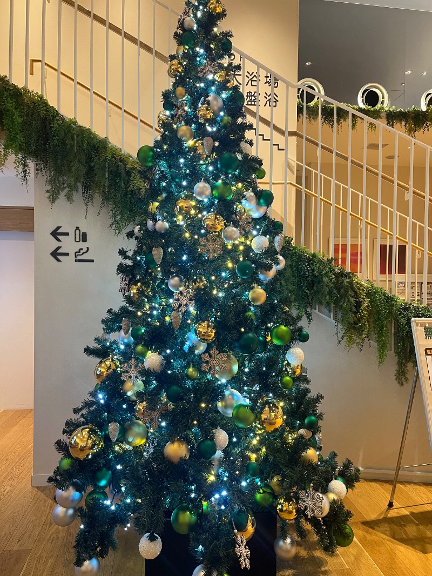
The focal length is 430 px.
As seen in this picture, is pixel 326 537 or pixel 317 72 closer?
pixel 326 537

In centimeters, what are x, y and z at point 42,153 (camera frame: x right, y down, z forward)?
(-109, -84, 269)

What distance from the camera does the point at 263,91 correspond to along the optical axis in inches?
172

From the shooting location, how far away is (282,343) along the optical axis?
181 centimetres

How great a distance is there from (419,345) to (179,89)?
1877mm

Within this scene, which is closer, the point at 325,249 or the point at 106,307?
the point at 106,307

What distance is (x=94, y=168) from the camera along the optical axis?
2721 mm

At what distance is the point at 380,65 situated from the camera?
668cm

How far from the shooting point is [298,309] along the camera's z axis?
9.12 ft

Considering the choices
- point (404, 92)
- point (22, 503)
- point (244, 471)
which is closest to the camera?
point (244, 471)

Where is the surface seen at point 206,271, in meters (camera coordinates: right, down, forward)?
(-0.04, -0.07, 1.79)

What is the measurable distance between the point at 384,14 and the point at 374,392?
18.4ft

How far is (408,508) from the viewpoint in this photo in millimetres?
2539

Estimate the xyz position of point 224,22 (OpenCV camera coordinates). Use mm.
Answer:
(80, -2546, 4113)

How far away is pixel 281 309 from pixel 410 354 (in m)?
1.34

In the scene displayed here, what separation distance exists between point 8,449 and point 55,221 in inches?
77.3

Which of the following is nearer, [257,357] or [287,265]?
[257,357]

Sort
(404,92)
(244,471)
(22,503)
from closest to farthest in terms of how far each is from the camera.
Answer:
(244,471) → (22,503) → (404,92)

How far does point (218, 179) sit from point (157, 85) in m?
2.67

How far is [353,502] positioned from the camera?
2.61m

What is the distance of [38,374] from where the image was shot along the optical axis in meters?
2.86

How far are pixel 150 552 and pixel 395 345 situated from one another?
200 centimetres

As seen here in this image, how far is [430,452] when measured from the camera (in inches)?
116
